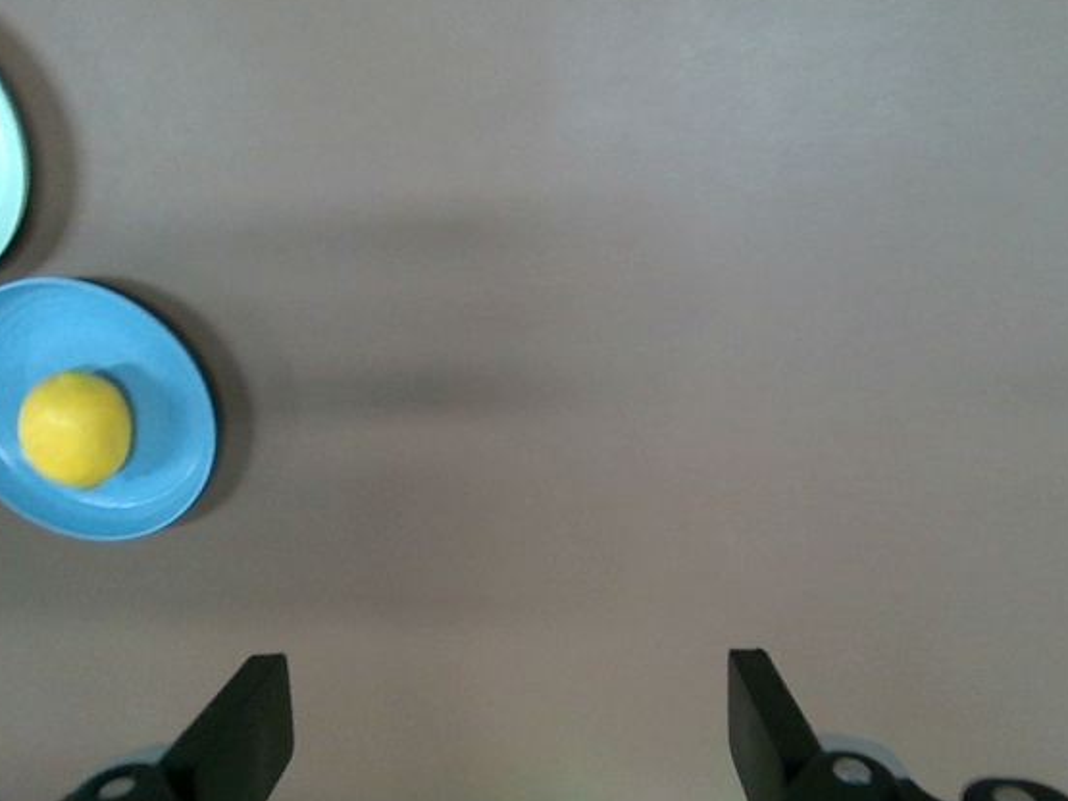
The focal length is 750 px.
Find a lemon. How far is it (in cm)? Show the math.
Location: (76, 420)
Endpoints: (57, 482), (93, 374)
Apparent size = √((93 − 57)² + (482 − 374)²) = 114 px
Actual size ≈ 7.7 cm
Depth = focal length × actual size / apparent size = 750 × 7.7 / 114 = 50.7 cm
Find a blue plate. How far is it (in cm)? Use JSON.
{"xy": [31, 330], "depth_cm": 51.8}
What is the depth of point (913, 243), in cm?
47.6
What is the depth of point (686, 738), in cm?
60.9
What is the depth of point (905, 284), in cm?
48.4
